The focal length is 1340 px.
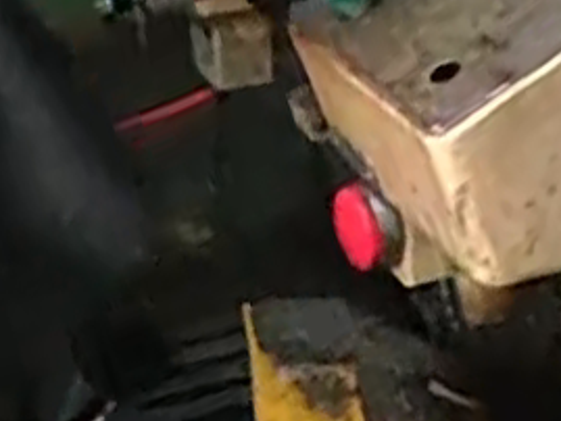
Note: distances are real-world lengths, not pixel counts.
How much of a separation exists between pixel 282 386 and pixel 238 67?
1.426 feet

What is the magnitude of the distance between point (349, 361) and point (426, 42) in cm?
42.8

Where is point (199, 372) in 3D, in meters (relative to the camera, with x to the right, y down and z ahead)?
(-0.089, 0.177, 1.481)

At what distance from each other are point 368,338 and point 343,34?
0.438m

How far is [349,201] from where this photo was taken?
42.01 inches

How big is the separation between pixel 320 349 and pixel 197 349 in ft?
0.933

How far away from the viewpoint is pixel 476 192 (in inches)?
33.14

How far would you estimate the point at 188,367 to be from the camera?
1.486 metres

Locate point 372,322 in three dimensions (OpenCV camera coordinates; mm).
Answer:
(89, 109, 1316)

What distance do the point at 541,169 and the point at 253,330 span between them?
52.0 cm

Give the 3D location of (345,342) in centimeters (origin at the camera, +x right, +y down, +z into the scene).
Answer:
(6.2, 12.6, 129.2)

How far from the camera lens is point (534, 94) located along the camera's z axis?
32.49 inches

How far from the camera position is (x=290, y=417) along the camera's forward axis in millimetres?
1174

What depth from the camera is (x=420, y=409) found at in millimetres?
1208

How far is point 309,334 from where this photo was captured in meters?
1.301

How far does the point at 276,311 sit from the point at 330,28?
450 mm

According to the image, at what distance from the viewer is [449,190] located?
32.77 inches

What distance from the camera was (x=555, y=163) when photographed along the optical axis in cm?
85.7
